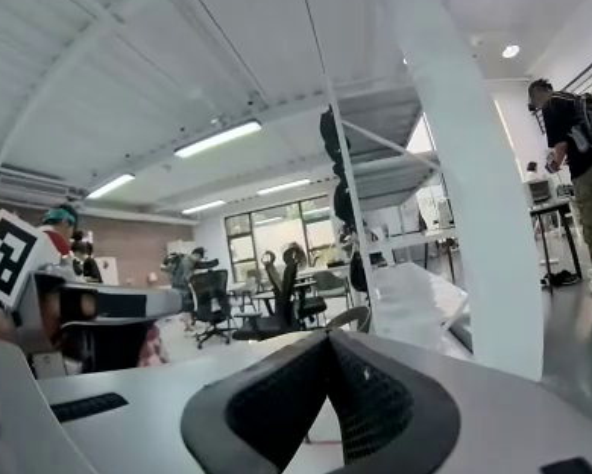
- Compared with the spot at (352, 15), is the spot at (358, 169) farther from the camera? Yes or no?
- No
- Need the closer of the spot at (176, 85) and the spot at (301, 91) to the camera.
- The spot at (176, 85) is the nearer one.
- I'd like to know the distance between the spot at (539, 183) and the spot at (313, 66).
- About 8.3 ft, straight-line.
